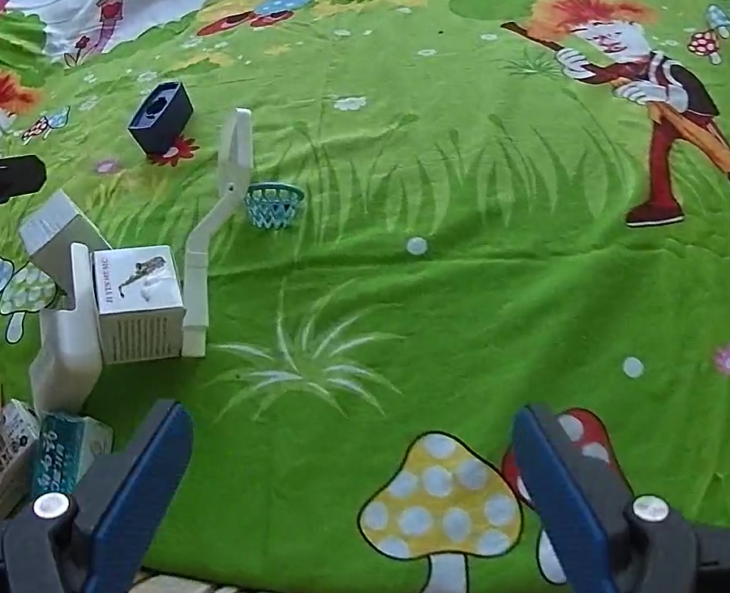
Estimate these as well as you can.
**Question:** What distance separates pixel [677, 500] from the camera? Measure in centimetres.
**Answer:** The depth is 16.9 centimetres.

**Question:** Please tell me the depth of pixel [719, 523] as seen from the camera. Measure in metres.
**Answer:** Around 0.158 metres.

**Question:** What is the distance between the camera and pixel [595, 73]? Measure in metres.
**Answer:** Looks like 0.297 metres.

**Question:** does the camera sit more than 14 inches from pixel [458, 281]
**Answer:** no

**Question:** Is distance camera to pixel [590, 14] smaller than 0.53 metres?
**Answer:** yes

